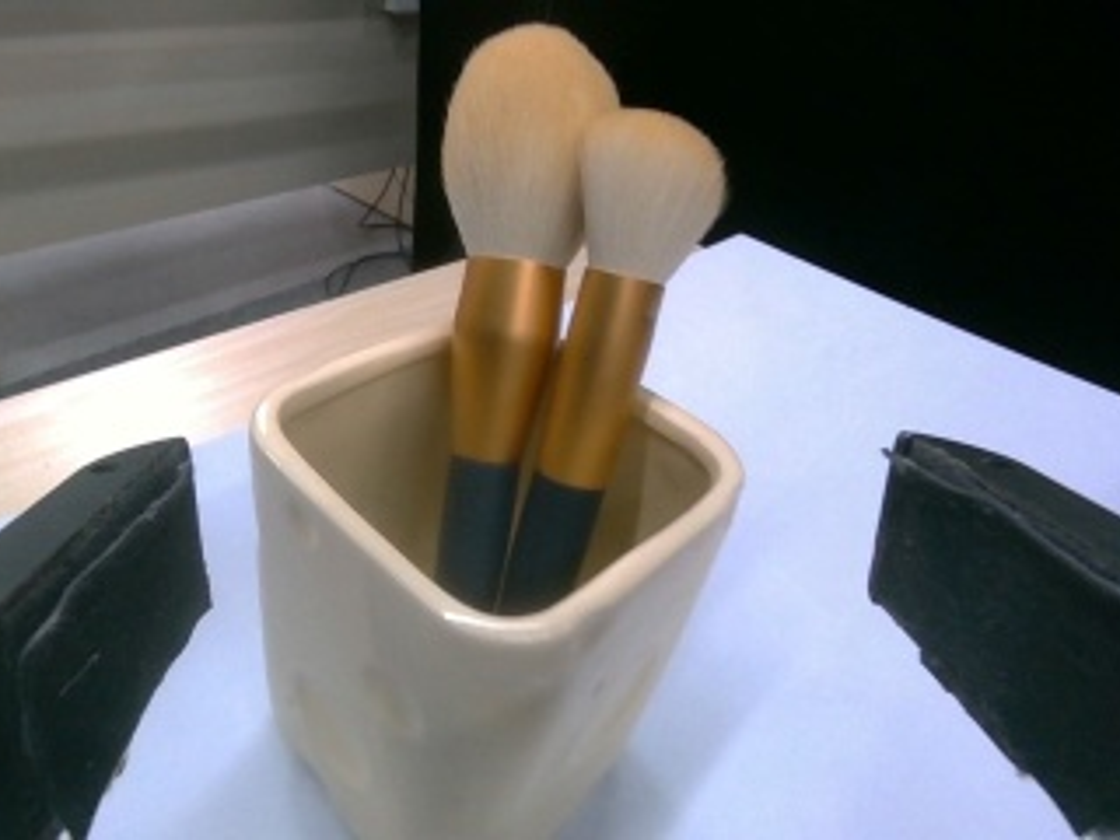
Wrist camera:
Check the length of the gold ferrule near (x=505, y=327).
4.4cm
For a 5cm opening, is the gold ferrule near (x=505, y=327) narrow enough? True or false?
True
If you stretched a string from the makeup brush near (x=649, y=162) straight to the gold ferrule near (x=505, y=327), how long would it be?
4.4cm
